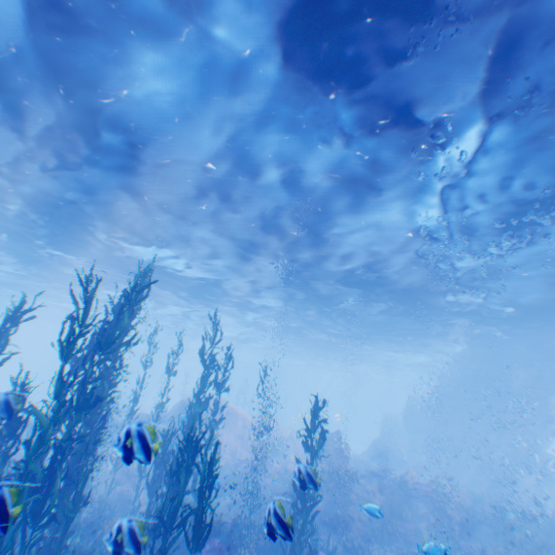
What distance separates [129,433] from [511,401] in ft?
98.3

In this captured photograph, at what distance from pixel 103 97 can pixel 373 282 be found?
1477cm

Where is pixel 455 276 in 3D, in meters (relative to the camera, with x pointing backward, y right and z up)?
(-15.59, 8.95, 0.06)

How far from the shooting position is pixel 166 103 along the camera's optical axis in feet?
27.6

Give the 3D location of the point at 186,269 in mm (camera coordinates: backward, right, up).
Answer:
(-20119, -5889, 514)

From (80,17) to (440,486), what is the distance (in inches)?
891

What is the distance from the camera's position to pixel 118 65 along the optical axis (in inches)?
298

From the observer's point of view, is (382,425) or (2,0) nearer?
(2,0)

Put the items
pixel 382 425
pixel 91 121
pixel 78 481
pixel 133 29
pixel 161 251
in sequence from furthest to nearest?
pixel 382 425, pixel 161 251, pixel 91 121, pixel 78 481, pixel 133 29

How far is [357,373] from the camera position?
5815 centimetres

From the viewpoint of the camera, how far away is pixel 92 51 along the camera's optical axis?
7323 millimetres

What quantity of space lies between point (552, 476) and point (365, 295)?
1994 cm

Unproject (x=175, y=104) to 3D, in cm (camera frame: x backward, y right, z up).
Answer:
(-839, -278, 472)

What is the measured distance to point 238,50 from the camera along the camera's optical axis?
6.82m

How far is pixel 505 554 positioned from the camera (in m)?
10.6

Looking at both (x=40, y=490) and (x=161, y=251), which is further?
(x=161, y=251)

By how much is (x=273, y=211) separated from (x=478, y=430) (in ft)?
90.4

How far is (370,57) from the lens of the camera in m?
6.57

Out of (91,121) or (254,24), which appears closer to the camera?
(254,24)

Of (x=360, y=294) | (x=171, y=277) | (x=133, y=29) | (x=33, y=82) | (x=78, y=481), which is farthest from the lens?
(x=171, y=277)

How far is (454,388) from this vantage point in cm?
2913

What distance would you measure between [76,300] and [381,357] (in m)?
37.8

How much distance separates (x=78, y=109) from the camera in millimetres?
9040
